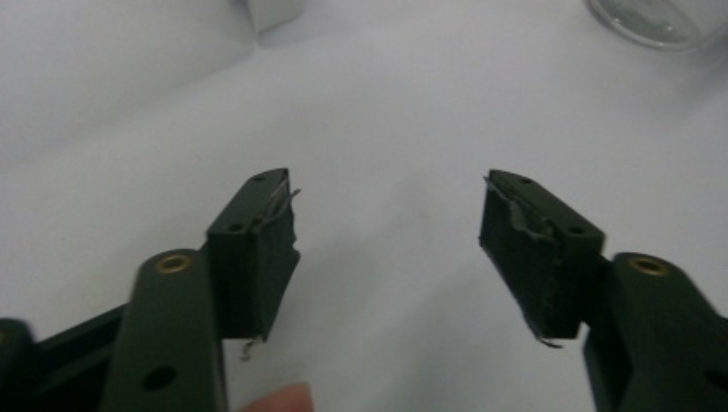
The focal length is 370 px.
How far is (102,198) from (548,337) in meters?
0.144

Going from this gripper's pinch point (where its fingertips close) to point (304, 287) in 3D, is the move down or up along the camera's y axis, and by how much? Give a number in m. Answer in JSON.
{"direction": "down", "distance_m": 0.025}

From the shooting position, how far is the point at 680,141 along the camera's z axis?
18.8cm

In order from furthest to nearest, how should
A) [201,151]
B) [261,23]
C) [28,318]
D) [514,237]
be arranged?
1. [261,23]
2. [201,151]
3. [28,318]
4. [514,237]

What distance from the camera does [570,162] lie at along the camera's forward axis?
0.170 m

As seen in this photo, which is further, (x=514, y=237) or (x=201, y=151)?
(x=201, y=151)

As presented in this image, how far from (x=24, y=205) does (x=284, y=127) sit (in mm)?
93

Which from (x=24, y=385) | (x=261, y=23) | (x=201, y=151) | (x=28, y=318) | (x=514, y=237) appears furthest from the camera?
(x=261, y=23)

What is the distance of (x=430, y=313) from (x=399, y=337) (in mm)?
14

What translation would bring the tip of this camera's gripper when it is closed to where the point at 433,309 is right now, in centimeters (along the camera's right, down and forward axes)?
(1.4, 3.4, 1.6)

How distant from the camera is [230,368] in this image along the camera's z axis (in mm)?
110

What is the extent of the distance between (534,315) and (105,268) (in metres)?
0.126

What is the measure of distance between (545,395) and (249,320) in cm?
9.9

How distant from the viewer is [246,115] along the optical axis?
0.156 metres

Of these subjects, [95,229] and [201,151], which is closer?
[95,229]

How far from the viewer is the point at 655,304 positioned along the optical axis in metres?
0.061

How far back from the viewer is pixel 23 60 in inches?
6.06

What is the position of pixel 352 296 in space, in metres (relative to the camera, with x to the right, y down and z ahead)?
(-0.004, 0.030, 0.125)

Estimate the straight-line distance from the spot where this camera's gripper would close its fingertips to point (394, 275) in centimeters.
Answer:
3.0

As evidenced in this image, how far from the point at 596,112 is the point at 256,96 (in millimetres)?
168

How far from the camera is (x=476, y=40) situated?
0.205 meters

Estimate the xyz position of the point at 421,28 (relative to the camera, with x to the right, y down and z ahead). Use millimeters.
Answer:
(31, -97, 203)

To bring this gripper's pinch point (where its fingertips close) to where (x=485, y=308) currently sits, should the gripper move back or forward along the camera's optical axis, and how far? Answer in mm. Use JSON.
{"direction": "forward", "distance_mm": 18}

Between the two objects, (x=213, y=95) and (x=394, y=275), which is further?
(x=213, y=95)

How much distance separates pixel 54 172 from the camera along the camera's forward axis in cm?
13.2

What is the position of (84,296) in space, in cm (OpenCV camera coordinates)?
(-8.6, 2.8, 11.4)

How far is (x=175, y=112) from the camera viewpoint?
0.152 m
